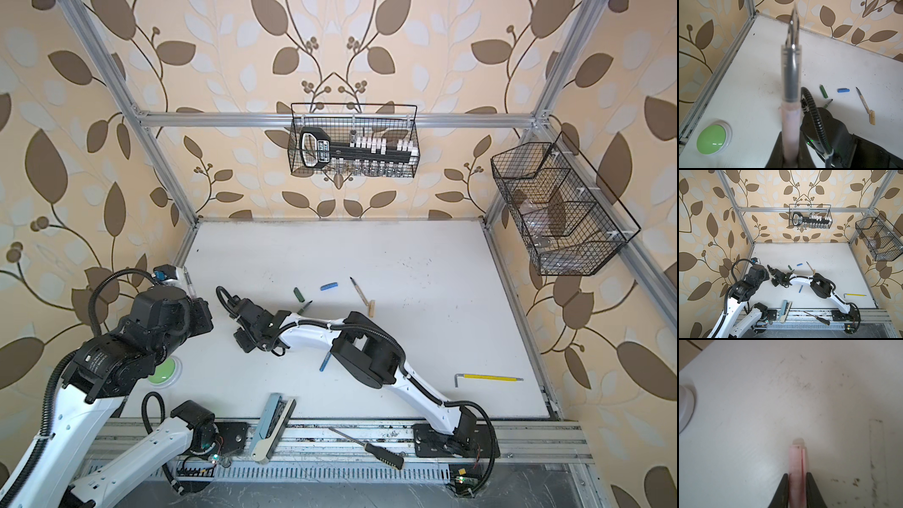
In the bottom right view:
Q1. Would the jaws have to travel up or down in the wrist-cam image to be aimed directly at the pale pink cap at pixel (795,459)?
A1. Up in the wrist-cam view.

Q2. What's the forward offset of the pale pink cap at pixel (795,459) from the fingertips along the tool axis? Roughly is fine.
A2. About 10 millimetres.

